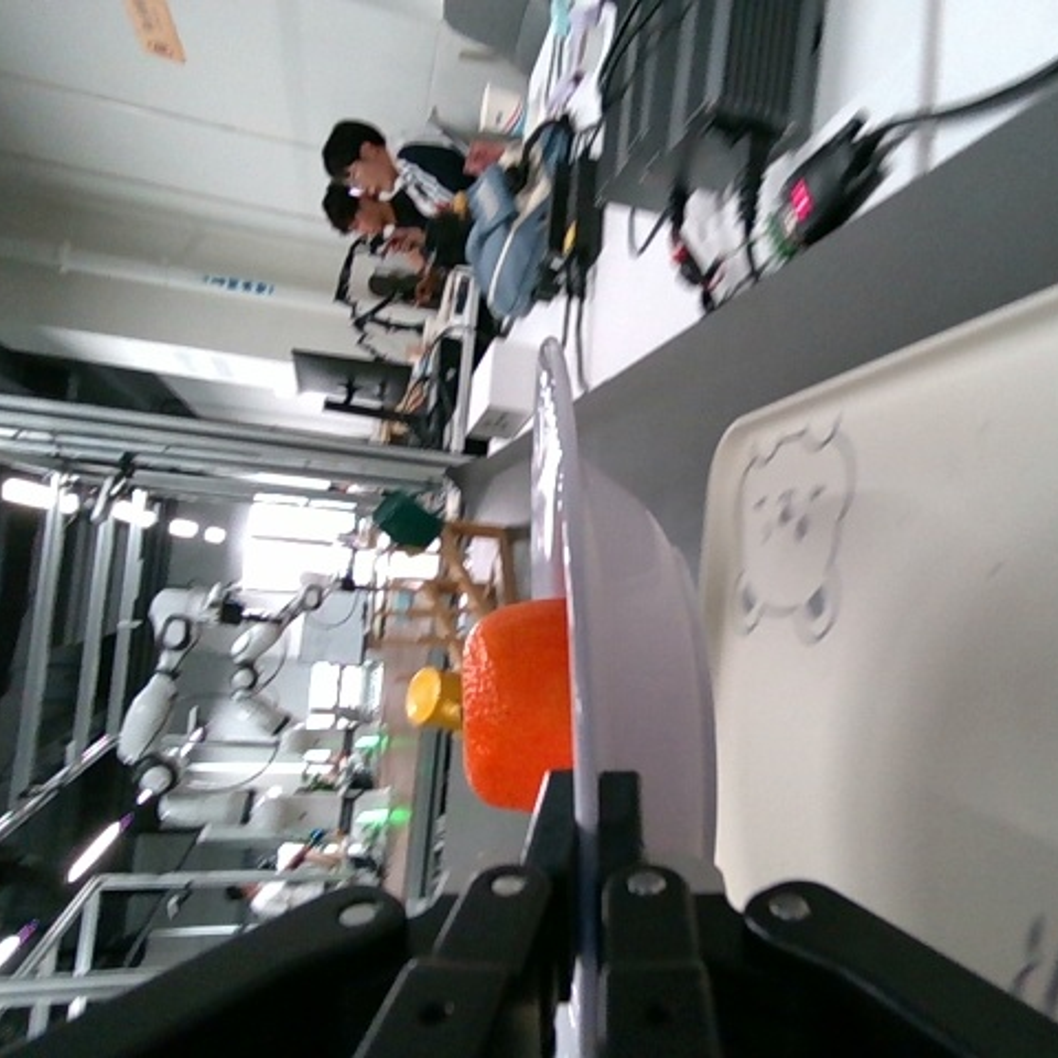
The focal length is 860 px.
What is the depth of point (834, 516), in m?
0.36
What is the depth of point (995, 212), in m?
0.29
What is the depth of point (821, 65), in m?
0.45
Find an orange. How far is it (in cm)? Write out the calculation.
Position in the image: (519, 644)
Endpoints: (512, 605), (519, 810)
Size in pixels = √((519 - 512)² + (810 - 605)²) = 205 px
Physical size ≈ 5.0 cm
Depth = focal length · physical size / size in pixels = 860 · 5.0 / 205 = 21.0 cm
